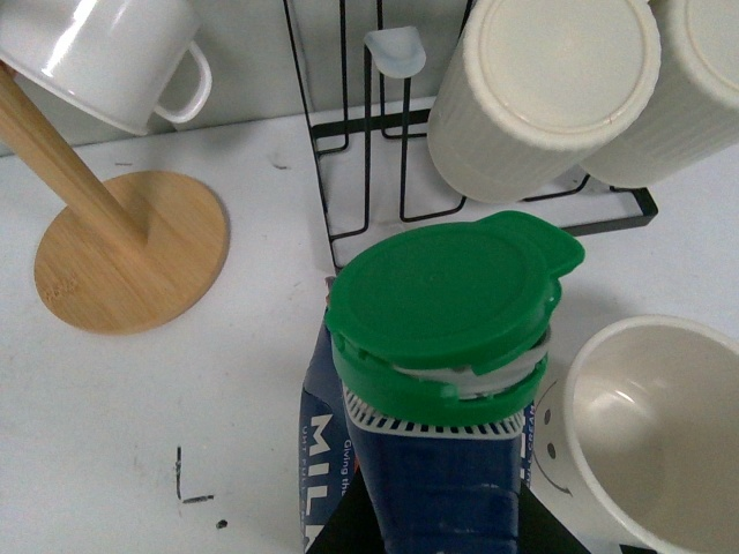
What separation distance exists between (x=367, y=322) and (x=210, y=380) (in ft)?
0.77

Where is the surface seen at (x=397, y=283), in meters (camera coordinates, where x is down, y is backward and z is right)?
(0.000, -0.069, 0.004)

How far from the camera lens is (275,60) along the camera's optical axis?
1.010 ft

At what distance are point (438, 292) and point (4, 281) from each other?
13.99 inches

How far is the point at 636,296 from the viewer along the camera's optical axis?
11.65 inches

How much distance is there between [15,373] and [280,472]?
0.18 metres

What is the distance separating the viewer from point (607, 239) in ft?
1.04

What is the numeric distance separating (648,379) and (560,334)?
0.195 feet

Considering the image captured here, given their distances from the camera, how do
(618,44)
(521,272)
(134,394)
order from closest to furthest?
(521,272)
(618,44)
(134,394)

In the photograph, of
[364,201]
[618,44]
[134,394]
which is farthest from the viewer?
[364,201]

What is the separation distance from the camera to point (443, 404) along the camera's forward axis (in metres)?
0.06

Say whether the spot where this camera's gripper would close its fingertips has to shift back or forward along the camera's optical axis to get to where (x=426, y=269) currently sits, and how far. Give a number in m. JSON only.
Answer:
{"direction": "back", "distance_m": 0.032}

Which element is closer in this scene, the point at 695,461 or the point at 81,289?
the point at 695,461

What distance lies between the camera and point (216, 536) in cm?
23.7

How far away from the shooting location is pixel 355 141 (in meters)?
0.35

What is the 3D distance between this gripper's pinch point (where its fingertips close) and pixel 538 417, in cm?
14.2

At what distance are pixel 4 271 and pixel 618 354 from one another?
15.11 inches

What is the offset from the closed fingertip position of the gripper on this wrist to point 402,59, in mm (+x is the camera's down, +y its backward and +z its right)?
(-103, -66, 3)

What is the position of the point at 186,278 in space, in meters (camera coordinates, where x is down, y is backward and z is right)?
(-0.003, -0.294, -0.117)

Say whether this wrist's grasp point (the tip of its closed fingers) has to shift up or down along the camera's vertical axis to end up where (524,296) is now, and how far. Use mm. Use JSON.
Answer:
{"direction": "up", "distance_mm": 20}

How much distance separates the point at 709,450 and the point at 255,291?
10.19 inches

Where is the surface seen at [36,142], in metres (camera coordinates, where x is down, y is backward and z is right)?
(-0.066, -0.213, -0.156)

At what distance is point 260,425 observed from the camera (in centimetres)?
26.2

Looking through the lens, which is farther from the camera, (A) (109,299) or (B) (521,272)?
(A) (109,299)

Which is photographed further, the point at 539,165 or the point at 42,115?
the point at 42,115

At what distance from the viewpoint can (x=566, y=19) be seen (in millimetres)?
169

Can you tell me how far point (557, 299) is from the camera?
0.212 feet
